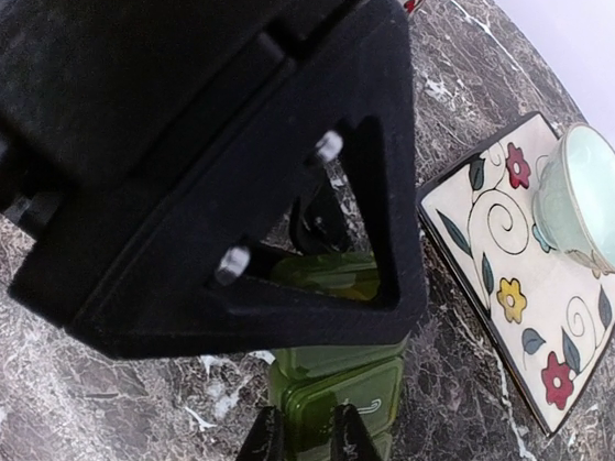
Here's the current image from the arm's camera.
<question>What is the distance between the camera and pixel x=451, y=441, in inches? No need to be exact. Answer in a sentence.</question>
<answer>Looking through the camera, pixel x=451, y=441 is about 8 in away.</answer>
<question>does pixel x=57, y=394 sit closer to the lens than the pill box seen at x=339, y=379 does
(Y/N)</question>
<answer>N.</answer>
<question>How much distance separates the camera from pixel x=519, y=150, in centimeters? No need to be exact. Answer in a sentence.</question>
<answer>Pixel x=519, y=150 is at a depth of 28 cm.</answer>
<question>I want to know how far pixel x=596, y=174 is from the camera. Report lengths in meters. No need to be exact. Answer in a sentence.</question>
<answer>The camera is separated from pixel x=596, y=174 by 0.25 m.</answer>
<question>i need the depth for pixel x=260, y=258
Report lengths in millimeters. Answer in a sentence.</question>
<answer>From the lens, pixel x=260, y=258 is about 95 mm away.</answer>
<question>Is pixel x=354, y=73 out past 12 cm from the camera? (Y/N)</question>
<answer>N.</answer>
